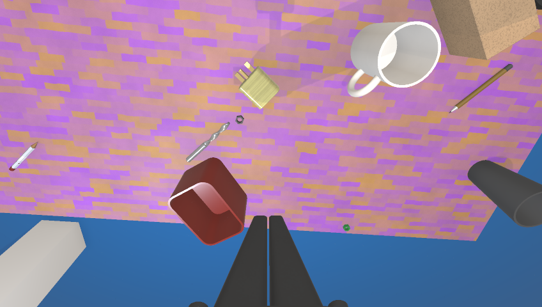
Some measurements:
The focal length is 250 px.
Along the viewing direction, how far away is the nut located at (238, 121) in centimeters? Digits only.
43
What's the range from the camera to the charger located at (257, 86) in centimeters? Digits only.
37
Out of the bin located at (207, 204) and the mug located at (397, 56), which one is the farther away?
bin
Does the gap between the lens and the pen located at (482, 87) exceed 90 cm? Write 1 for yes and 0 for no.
0
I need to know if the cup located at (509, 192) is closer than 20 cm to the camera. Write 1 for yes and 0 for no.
0
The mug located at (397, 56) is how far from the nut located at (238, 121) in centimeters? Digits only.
27
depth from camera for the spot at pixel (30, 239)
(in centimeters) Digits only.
131
